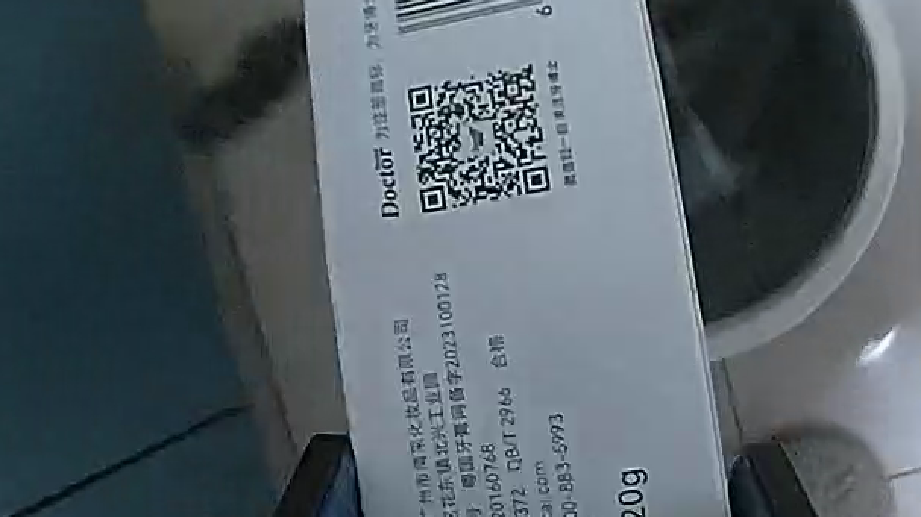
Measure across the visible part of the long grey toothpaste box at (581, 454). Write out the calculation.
Physical span ≈ 4.4 cm
Endpoints: (360, 489), (718, 433)
Span in the image = √((718 - 360)² + (489 - 433)²) = 362 px
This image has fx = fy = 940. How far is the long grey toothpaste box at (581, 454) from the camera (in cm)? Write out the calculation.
Distance = focal length × physical span / span in the image = 940 × 4.4 / 362 = 11.4 cm
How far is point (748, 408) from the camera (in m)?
0.695
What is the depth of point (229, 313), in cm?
73.8
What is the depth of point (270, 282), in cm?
78.0
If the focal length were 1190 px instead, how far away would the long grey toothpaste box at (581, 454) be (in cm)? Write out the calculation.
Distance = focal length × physical span / span in the image = 1190 × 4.4 / 362 = 14.5 cm
